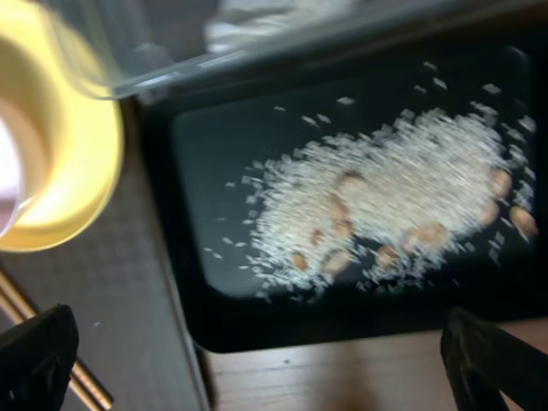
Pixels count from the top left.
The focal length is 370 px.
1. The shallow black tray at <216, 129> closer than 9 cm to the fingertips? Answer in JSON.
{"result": false}
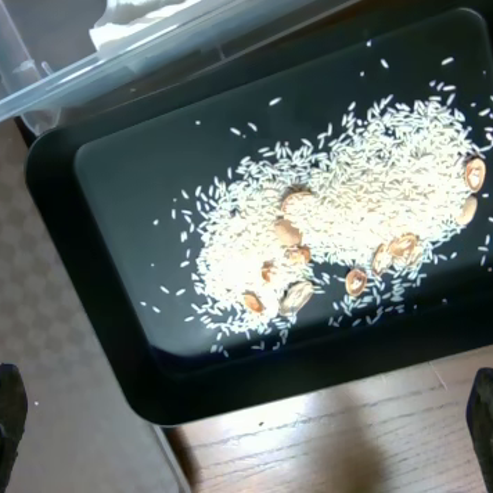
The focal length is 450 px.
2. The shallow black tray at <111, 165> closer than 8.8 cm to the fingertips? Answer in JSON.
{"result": false}
